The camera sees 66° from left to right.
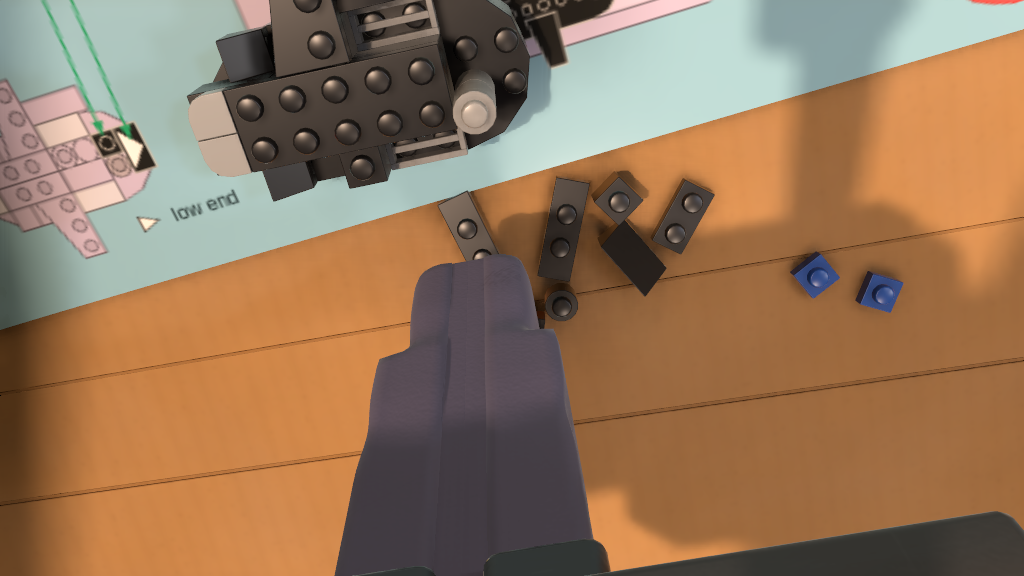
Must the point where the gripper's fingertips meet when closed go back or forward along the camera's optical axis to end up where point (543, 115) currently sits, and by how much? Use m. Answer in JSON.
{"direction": "forward", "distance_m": 0.024}

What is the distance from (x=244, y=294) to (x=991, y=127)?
0.178 m

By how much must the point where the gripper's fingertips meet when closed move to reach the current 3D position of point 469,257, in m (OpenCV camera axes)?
(-0.004, -0.014, 0.034)

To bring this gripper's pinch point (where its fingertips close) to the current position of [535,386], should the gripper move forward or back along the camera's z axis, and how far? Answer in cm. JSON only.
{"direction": "back", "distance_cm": 4.7}

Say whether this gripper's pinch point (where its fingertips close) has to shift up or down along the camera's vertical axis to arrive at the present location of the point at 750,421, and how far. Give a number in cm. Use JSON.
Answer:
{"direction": "down", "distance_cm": 2.7}

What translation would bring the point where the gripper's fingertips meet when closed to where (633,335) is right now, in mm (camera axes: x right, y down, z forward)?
(35, 5, 42)

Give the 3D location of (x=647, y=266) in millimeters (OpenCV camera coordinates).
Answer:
(31, -5, 184)

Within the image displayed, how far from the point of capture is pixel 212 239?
7.37 inches

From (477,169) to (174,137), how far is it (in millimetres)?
67

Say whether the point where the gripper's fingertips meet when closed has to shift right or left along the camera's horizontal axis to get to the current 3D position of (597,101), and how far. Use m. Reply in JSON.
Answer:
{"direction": "right", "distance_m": 0.025}

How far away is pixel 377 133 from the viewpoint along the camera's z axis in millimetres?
148

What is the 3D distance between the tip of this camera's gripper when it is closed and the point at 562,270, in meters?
0.040

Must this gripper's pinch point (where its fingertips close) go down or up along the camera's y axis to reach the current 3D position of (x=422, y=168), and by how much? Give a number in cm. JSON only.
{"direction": "up", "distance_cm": 3.4}

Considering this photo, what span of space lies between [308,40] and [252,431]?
0.108m

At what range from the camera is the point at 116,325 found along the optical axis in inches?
7.75

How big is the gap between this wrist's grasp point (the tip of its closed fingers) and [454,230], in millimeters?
39

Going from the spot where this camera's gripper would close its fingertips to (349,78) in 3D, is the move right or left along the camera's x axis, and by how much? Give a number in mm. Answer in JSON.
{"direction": "left", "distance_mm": 24}

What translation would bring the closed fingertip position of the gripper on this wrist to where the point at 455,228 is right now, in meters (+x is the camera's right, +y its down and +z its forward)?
(-0.008, -0.021, 0.032)

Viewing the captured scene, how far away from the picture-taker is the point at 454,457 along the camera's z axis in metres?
0.098

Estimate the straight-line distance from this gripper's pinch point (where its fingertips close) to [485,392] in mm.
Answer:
46
